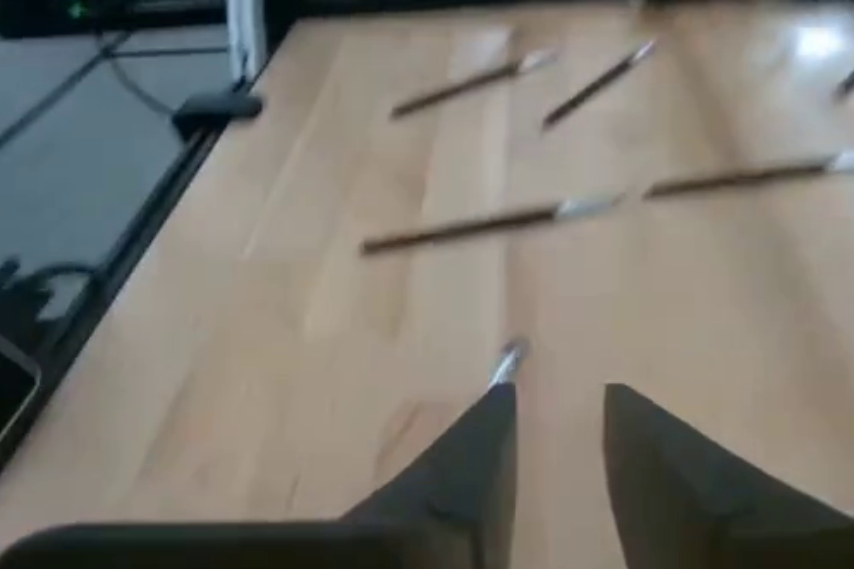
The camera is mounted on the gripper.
Along where the gripper points, the separation between its tips and the brush at pixel column 488, row 224 is 19.7 centimeters.
With the gripper as reference, the brush at pixel column 488, row 224 sits to the left.
